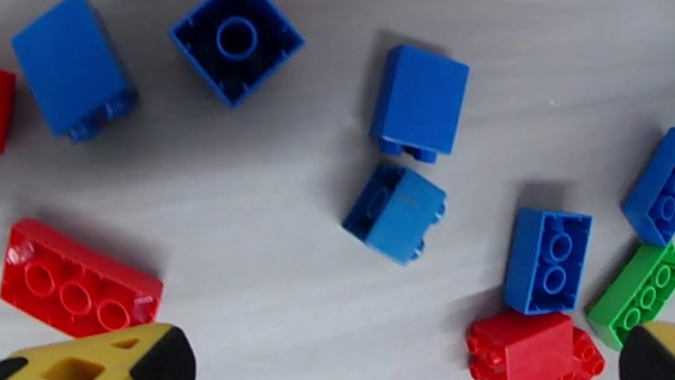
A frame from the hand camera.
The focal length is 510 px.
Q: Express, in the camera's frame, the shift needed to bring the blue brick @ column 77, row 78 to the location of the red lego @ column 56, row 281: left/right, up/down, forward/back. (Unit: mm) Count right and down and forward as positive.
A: (-18, 71, 4)
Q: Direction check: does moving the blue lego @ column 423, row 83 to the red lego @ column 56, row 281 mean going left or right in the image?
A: left
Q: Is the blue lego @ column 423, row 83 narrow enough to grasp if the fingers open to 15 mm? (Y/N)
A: N
